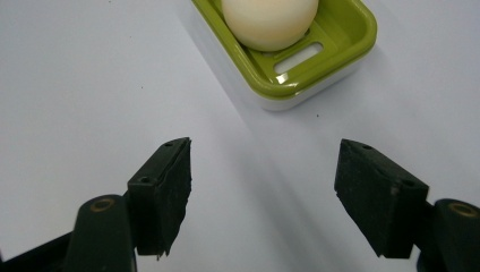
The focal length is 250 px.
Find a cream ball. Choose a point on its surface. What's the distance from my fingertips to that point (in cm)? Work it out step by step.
Where the fingertips would meet: at (259, 150), depth ≈ 11.2 cm
Cream ball: at (268, 24), depth ≈ 15.6 cm
Forward = object depth − fingertip depth = 15.6 − 11.2 = 4.4 cm
Right of the fingertips ≈ 1.0 cm
Down from the fingertips ≈ -7.7 cm
Straight-line distance = √(forward² + right² + down²) = √(4.4² + 1.0² + (-7.7)²) = 8.9 cm
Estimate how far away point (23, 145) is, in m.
0.19
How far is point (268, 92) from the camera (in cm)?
15.2
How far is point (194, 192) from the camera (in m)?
0.17
